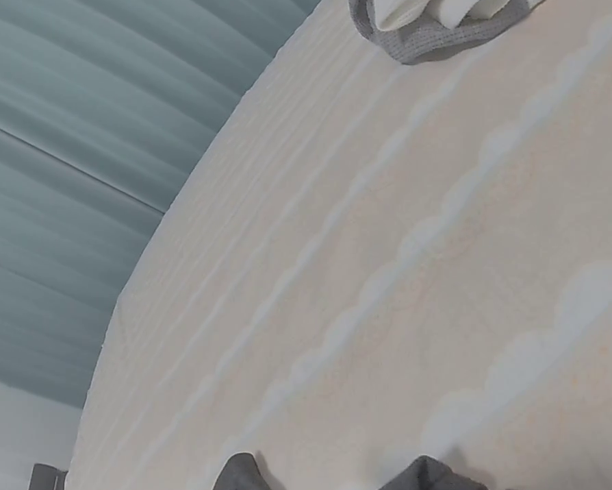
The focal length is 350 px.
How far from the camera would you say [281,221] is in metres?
0.31

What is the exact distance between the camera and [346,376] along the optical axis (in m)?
0.15

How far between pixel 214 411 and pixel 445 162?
8.87 inches

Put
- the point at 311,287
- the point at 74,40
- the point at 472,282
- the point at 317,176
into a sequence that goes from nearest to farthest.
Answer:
the point at 472,282 → the point at 311,287 → the point at 317,176 → the point at 74,40

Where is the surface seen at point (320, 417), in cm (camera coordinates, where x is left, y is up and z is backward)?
(-0.6, -7.9, -15.2)

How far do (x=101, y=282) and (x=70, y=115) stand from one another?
796mm

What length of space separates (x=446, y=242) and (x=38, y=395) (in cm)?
268.0

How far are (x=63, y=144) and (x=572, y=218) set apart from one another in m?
1.69

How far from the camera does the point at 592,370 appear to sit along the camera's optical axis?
0.08 metres

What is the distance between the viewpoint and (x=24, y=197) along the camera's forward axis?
1.37m

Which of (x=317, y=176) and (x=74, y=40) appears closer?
(x=317, y=176)

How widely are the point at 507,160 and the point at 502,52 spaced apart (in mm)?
93

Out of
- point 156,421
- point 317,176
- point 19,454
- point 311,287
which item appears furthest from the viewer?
point 19,454

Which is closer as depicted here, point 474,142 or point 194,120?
point 474,142

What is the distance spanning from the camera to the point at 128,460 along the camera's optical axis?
37.3 centimetres

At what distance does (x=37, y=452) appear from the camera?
1.65 metres

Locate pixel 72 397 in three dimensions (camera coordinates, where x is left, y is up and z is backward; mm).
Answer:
(1580, -933, -1973)

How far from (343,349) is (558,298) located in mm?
99

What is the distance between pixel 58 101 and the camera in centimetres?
124.5

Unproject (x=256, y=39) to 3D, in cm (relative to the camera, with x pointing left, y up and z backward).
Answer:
(18.8, 77.5, -128.4)

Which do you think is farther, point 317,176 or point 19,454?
point 19,454

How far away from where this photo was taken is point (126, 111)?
1.32 m

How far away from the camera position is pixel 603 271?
0.290 ft
